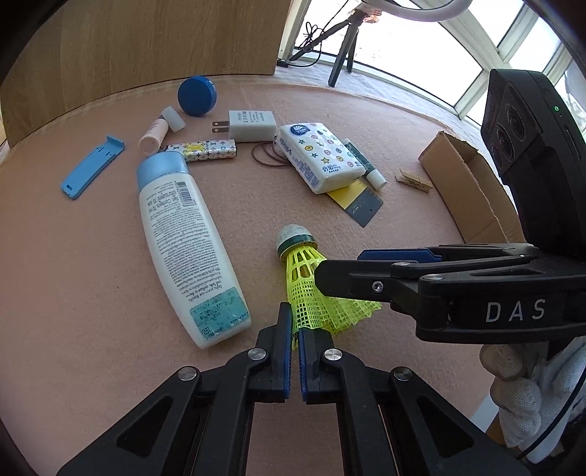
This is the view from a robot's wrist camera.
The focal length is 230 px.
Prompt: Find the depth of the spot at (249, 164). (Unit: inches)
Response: 7.7 in from the camera.

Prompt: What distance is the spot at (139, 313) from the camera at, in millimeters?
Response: About 118 mm.

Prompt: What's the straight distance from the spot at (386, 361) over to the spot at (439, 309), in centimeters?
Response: ~12.4 cm

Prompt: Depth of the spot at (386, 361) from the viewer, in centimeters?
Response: It's roughly 14.9 cm from the lens.

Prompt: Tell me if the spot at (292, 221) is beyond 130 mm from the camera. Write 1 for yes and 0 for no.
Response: 1

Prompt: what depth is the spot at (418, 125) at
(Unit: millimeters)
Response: Its depth is about 386 mm.

